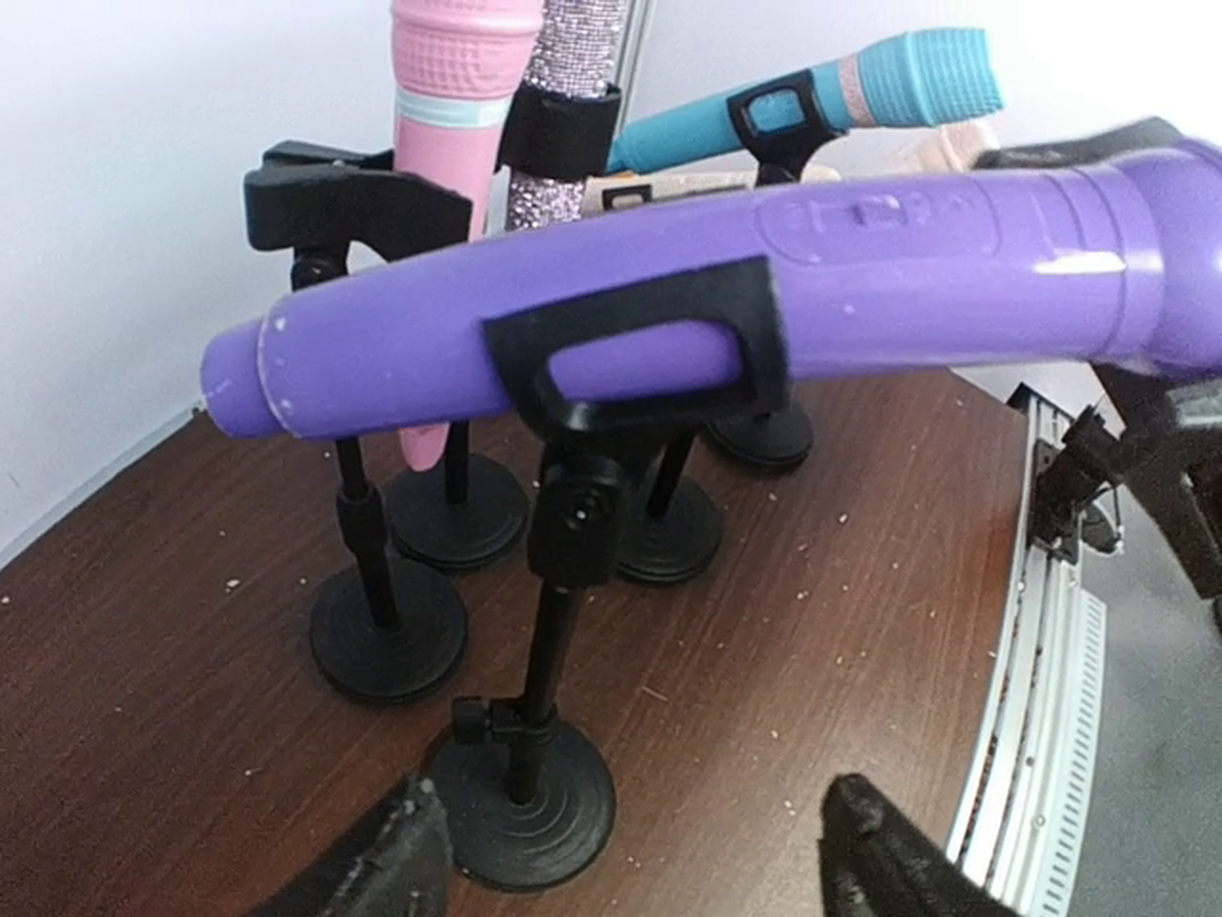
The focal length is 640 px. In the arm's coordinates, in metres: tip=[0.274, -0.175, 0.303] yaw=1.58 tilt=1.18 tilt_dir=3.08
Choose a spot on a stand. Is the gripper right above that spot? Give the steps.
Stand: pixel (554, 631)
Spot straight below the gripper: below the picture
Offset right in the picture ~ -0.012 m
Offset up in the picture ~ 0.070 m
Picture right, in the arm's axes = (cos(yaw), sin(yaw)) = (cos(1.58), sin(1.58)) = (-0.009, 1.000)
Picture up, in the arm's axes = (-sin(yaw), cos(yaw)) = (-1.000, -0.009)
Move = offset right * picture right + offset up * picture up = -0.012 * (-0.009, 1.000) + 0.070 * (-1.000, -0.009) = (-0.070, -0.013) m
Target = tip + move = (0.274, -0.175) + (-0.070, -0.013) = (0.204, -0.188) m
Length of the move = sqrt((-0.070)**2 + (-0.013)**2) = 0.071 m
Lined up (within 0.02 m)? 0.071 >= 0.02, so no
